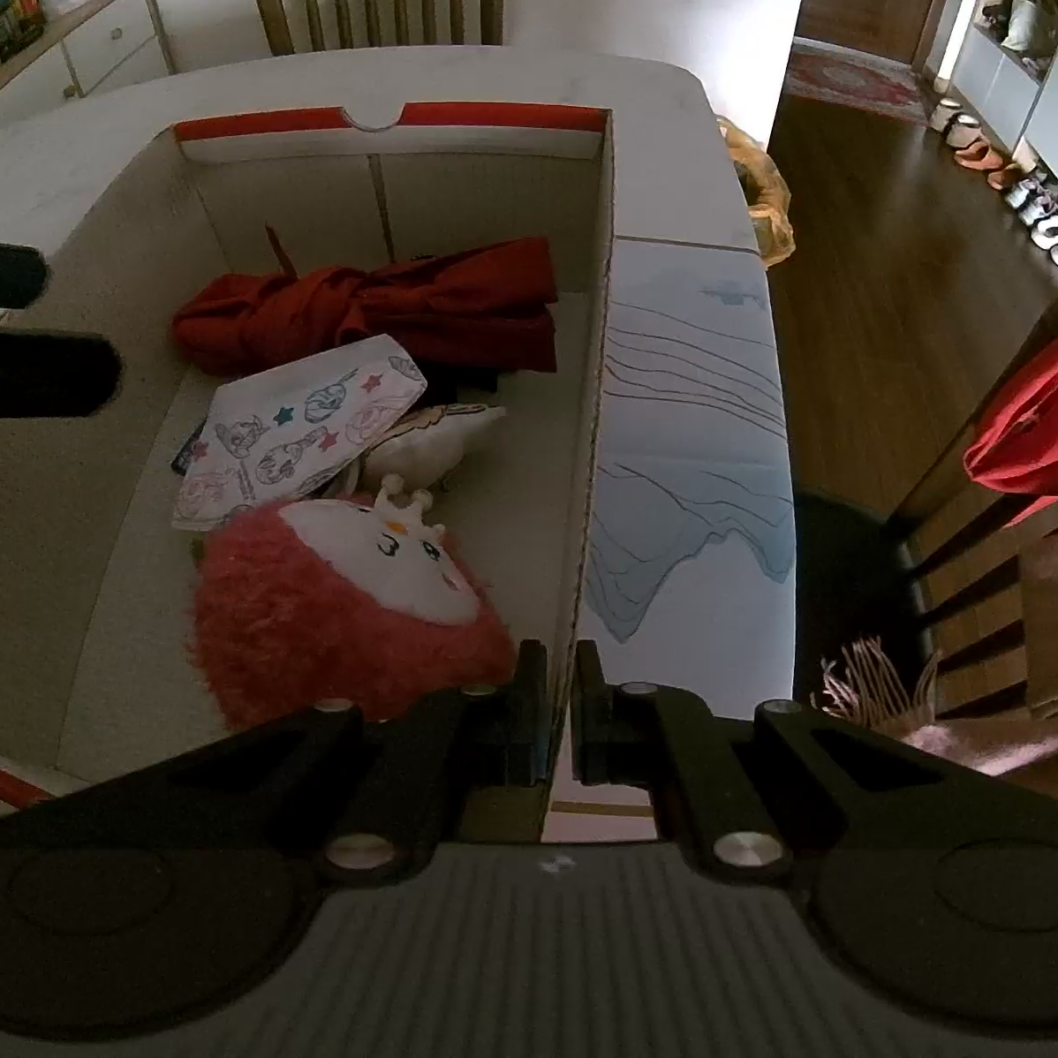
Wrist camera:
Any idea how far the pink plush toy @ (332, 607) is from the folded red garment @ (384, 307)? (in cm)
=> 13.7 cm
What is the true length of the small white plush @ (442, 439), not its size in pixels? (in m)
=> 0.049 m
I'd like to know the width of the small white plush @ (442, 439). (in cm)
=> 2.4 cm
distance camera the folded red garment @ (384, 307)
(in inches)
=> 9.5 in
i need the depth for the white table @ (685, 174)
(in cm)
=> 37.7 cm
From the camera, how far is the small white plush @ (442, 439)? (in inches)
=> 8.8 in
